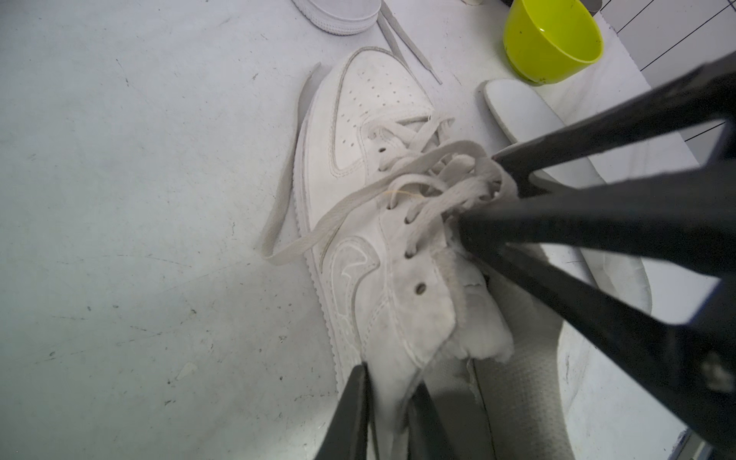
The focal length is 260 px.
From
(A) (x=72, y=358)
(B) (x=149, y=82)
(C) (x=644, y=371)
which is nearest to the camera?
(C) (x=644, y=371)

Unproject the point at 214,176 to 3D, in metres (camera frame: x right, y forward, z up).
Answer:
(-0.103, 0.164, 0.032)

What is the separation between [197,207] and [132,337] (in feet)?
0.23

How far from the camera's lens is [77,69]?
155mm

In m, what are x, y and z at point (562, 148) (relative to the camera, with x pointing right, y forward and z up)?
(0.061, 0.085, 0.026)

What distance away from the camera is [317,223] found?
0.454 feet

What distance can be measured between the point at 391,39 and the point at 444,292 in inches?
10.22

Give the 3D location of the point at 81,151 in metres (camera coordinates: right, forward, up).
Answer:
(-0.166, 0.145, 0.041)

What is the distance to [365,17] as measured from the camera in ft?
0.76

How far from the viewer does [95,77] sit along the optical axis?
0.516ft

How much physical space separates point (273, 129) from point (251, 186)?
4.5cm

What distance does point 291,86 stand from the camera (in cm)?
19.9

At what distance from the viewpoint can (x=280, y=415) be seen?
0.14 meters

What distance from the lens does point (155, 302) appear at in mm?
137

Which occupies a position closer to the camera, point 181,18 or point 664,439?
point 181,18

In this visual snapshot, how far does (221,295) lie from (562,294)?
6.36 inches

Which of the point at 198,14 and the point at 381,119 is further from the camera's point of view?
the point at 198,14

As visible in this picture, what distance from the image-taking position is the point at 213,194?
6.31 inches

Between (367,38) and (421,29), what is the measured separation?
0.225ft

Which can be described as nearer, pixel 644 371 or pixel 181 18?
pixel 644 371

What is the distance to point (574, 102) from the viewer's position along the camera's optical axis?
32.5 cm

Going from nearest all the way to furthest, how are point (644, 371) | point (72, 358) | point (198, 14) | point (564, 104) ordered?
point (644, 371)
point (72, 358)
point (198, 14)
point (564, 104)

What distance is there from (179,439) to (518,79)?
41.0 centimetres
